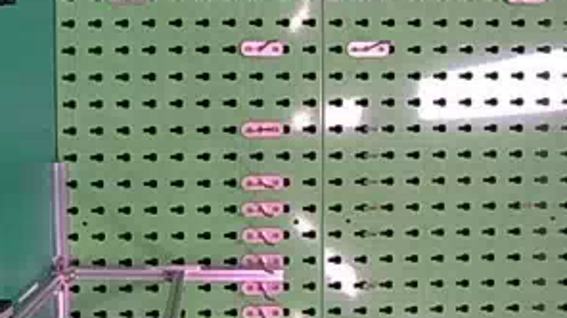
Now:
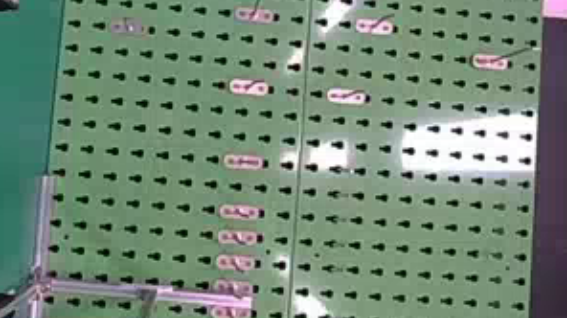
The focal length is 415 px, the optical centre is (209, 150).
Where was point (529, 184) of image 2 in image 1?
out of view
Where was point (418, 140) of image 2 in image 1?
[449, 90]
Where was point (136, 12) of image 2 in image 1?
out of view
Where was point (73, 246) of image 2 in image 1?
[93, 232]
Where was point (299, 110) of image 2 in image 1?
[318, 68]
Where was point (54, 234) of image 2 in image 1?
[72, 222]
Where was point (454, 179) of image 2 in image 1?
[491, 128]
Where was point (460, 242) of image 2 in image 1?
[500, 194]
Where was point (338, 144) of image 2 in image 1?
[362, 102]
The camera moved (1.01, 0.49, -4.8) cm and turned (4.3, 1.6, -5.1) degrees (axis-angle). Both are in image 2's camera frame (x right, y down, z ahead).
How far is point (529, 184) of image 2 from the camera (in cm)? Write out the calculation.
Same point in image 1: out of view, so can't triangulate
Estimated depth: about 84.5 cm
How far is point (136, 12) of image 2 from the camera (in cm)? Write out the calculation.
Same point in image 1: out of view, so can't triangulate
Estimated depth: about 82.4 cm
